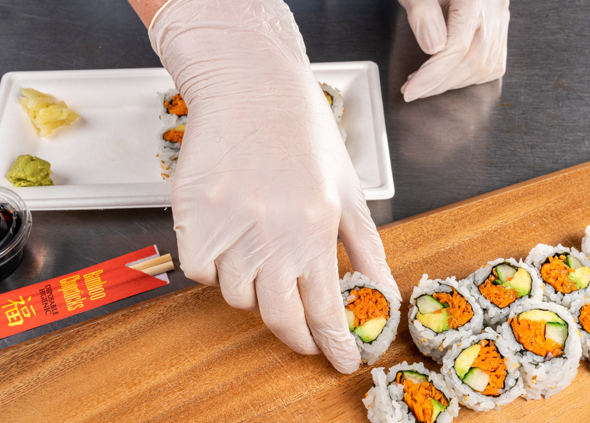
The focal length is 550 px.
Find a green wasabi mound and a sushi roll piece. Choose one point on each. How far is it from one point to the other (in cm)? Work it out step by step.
Green wasabi mound: pixel (29, 172), depth ≈ 33.5 cm
Sushi roll piece: pixel (543, 346), depth ≈ 26.9 cm
Gap across the image ≈ 29.6 cm
Depth gap = 33.5 - 26.9 = 6.6 cm
Distance = √(gap across the image² + depth gap²) = √(29.6² + 6.6²) = 30.3 cm
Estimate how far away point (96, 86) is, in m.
0.390
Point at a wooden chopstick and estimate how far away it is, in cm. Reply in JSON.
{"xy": [155, 265], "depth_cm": 31.6}
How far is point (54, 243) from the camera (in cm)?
33.3
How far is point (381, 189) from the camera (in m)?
0.332
